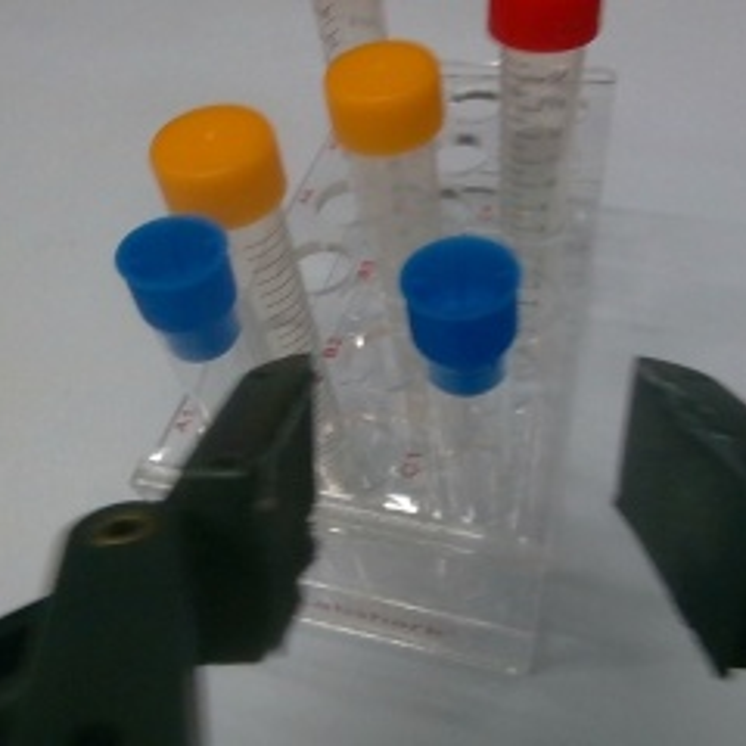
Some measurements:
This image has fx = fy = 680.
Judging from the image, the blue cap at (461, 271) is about 24 millimetres long.
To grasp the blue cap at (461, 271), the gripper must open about 15 millimetres.
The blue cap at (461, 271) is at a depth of 93 millimetres.
